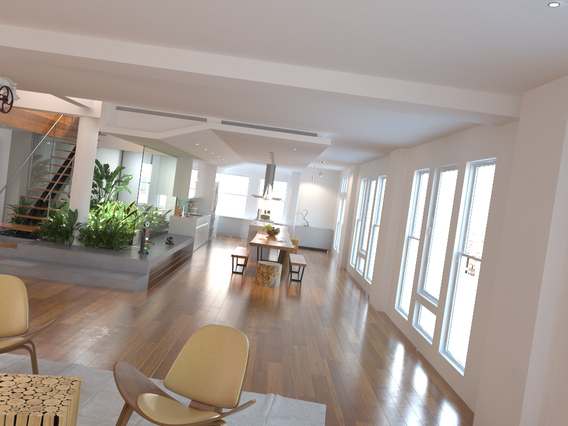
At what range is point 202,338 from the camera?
3439mm

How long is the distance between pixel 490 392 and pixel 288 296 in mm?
4721

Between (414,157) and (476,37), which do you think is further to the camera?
(414,157)

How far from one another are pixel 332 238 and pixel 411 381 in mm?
11377

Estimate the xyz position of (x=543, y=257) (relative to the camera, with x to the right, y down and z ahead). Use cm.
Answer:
(180, 31, 341)

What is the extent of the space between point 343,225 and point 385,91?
934 centimetres

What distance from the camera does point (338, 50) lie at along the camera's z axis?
3561 millimetres

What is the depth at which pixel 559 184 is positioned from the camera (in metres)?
3.36

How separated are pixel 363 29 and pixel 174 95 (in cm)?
337

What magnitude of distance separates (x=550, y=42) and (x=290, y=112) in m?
3.43

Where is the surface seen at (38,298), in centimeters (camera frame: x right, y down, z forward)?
(-310, 107, 621)

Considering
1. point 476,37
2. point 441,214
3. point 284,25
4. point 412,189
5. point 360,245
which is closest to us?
point 476,37

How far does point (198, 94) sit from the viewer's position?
5.59 meters

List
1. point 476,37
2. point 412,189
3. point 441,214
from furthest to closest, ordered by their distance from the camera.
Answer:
point 412,189 → point 441,214 → point 476,37

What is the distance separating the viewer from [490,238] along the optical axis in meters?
4.57

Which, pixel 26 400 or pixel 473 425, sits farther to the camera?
pixel 473 425

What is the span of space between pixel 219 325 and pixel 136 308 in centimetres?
324

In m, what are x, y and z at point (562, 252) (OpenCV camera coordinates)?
(1.91, 0.27, 3.38)

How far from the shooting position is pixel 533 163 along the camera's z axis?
146 inches

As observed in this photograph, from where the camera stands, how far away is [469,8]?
2545mm

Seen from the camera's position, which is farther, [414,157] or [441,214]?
[414,157]

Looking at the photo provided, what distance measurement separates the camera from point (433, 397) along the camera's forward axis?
183 inches

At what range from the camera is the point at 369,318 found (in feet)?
24.7
